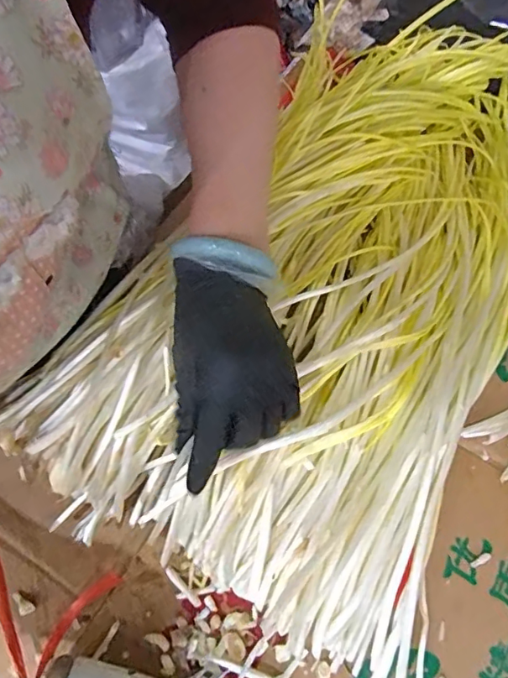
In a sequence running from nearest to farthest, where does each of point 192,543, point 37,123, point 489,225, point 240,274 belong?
1. point 37,123
2. point 240,274
3. point 192,543
4. point 489,225

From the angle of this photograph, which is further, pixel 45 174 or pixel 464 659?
pixel 464 659

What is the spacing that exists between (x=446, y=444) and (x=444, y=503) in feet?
0.15

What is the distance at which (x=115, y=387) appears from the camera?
1.151 ft

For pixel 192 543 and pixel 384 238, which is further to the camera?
pixel 384 238

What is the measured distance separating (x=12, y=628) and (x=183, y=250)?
27.2cm

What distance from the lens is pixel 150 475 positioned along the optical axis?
1.205 ft

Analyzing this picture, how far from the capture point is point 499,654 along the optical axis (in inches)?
12.71

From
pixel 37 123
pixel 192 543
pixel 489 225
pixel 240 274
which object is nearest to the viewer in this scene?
pixel 37 123

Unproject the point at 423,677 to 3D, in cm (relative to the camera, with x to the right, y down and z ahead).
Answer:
(11.0, 22.0, 31.9)

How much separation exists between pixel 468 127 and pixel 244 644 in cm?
46.8

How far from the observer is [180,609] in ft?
1.12

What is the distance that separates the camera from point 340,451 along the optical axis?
351mm

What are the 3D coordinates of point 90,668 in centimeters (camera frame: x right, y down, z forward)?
(-10.2, 20.7, 31.4)

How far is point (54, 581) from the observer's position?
0.35 metres

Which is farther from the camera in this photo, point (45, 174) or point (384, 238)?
point (384, 238)

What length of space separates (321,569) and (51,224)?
0.26 metres

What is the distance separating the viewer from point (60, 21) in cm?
20.8

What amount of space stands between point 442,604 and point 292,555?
11.0 centimetres

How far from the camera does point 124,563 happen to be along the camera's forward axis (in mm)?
357

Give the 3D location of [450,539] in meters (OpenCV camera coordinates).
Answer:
(0.140, 0.143, 0.353)

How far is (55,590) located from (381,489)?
0.24m

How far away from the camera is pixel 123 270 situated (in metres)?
0.44
